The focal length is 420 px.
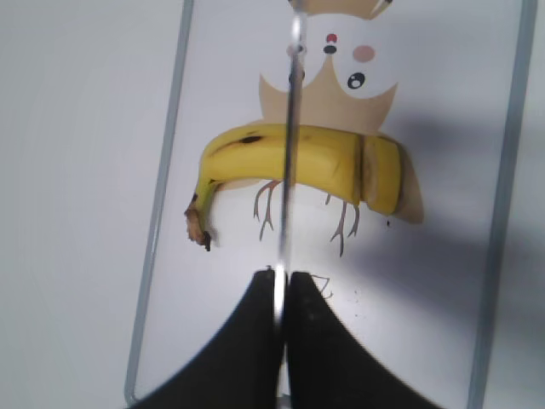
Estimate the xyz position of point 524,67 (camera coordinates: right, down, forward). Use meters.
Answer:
(0.142, -0.071, 0.241)

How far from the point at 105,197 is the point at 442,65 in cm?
25.4

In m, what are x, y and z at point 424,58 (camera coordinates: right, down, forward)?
(0.090, -0.081, 0.255)

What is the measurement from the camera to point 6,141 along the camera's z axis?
355mm

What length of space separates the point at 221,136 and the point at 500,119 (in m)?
0.16

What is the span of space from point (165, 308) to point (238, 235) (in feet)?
0.25

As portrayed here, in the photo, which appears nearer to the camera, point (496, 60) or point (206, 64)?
point (496, 60)

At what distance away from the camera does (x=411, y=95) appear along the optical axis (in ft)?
0.84

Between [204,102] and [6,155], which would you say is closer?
[204,102]

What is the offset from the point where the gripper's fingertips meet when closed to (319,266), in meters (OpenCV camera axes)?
(0.026, 0.015, 0.147)

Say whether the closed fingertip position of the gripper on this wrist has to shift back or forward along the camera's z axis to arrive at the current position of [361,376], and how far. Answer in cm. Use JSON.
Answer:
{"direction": "back", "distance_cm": 5.0}

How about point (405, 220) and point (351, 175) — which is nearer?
point (351, 175)

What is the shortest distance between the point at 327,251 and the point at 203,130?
0.396 ft

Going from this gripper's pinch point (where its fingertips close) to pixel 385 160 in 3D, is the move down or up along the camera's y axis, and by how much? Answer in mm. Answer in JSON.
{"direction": "up", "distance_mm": 50}

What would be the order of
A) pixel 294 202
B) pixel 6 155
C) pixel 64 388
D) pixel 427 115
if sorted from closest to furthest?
pixel 427 115, pixel 294 202, pixel 64 388, pixel 6 155

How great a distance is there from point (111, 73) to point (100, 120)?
3.7 centimetres

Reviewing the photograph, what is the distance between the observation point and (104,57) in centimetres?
32.8

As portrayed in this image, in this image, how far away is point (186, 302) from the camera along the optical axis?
29.5 centimetres

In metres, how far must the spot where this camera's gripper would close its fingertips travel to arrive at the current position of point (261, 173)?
0.14

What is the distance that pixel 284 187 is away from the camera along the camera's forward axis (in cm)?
27.5

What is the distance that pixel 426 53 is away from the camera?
10.02 inches

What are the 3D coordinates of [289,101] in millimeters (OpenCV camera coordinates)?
(9, -59, 274)

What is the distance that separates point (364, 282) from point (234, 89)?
0.15m

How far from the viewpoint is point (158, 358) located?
300 mm

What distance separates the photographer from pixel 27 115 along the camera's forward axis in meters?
0.35

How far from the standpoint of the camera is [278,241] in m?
0.28

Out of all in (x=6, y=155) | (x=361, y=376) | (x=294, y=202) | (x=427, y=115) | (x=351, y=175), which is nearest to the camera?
(x=361, y=376)
